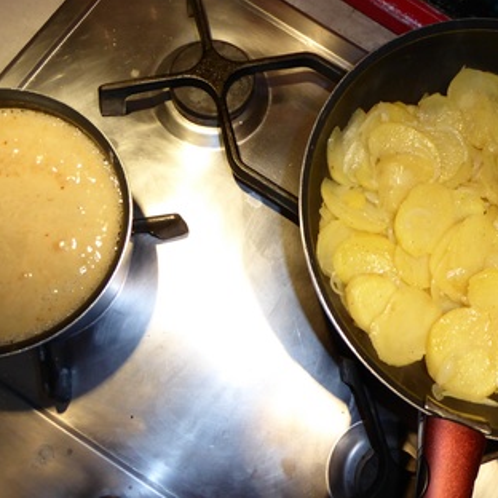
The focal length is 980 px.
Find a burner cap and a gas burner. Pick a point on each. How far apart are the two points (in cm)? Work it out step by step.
Burner cap: at (200, 98), depth ≈ 74.8 cm
Gas burner: at (203, 107), depth ≈ 74.5 cm
Offset across the image ≈ 0.8 cm
Depth offset = 74.8 - 74.5 = 0.3 cm
Total distance = √(offset across the image² + depth offset²) = √(0.8² + 0.3²) = 0.9 cm
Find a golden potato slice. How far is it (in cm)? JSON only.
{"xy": [471, 355], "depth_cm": 67.2}
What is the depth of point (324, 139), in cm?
68.9
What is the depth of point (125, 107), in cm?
75.0
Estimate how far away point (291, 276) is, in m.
0.735
